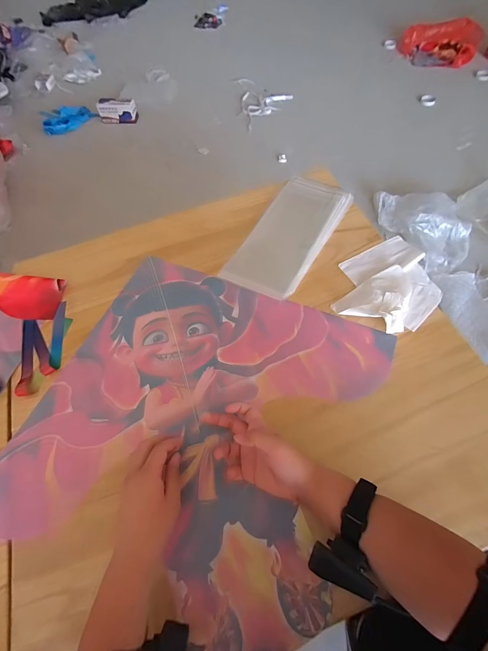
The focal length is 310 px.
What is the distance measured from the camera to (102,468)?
0.48 meters

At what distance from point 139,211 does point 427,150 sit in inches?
56.47

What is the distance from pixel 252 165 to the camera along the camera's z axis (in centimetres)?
155.7

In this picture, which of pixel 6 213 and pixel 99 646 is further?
pixel 6 213

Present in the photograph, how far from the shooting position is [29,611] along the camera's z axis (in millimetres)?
405

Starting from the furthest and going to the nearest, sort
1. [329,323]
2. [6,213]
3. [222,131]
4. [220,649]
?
1. [222,131]
2. [6,213]
3. [329,323]
4. [220,649]

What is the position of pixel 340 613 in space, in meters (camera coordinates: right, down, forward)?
(0.116, 0.347, 0.383)

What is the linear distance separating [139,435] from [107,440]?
5.0 centimetres

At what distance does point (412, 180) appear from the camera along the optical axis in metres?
1.39

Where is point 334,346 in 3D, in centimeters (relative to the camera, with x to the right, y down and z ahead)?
(15.7, 3.7, 54.5)

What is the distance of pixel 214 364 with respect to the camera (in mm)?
549

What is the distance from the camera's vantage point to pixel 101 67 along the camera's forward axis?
198.6 centimetres

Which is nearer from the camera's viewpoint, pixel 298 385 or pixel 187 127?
pixel 298 385

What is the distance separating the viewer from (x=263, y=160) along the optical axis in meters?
1.56

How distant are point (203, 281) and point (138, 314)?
14.4 cm

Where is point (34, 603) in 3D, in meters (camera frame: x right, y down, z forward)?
(-0.272, 0.361, 0.409)

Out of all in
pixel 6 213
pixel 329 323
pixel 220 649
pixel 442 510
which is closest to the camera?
pixel 220 649

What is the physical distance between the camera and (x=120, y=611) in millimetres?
331

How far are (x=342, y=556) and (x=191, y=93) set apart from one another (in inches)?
87.62

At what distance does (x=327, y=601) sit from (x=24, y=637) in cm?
38.0

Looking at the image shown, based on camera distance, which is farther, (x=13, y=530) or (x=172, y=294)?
(x=172, y=294)

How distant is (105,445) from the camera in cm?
49.4

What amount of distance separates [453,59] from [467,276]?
1464 millimetres
